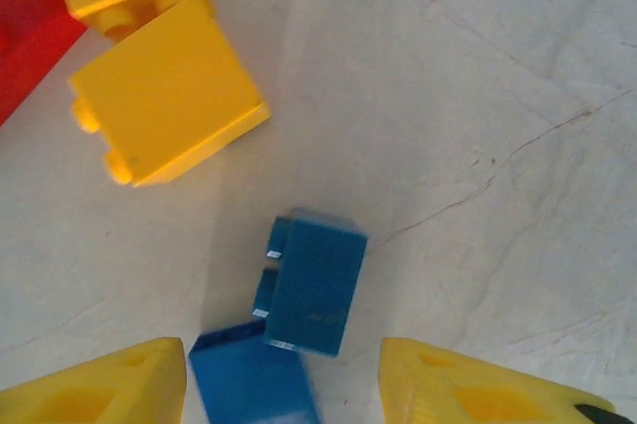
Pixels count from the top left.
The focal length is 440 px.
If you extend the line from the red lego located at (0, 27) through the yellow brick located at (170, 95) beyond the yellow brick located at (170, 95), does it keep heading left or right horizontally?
right

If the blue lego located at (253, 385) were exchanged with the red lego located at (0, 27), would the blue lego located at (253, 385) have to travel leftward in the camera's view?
yes

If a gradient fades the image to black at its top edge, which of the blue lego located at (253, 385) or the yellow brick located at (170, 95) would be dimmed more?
the yellow brick

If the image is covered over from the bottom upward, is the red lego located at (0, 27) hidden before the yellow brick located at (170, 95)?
no

